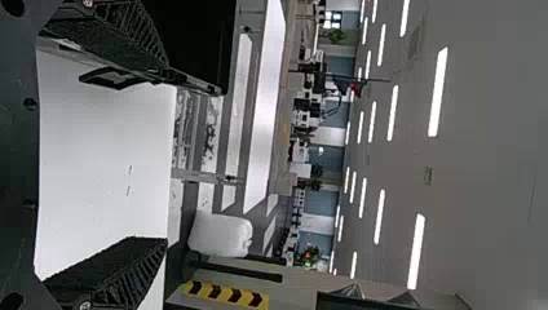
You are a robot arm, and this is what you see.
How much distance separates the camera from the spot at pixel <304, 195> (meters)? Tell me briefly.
Close to 12.14 metres.

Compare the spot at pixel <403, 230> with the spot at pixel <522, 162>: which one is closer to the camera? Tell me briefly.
The spot at pixel <522, 162>, by the look of it.

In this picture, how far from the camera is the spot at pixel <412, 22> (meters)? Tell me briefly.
Estimated at 5.73 metres.

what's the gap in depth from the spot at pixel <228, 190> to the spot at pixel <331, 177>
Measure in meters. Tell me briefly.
Estimated 8.26 metres.

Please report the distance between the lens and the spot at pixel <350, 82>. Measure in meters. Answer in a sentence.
The camera is 6.51 metres from the spot at pixel <350, 82>.

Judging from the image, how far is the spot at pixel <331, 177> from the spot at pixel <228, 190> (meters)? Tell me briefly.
Straight line: 8.81 metres.

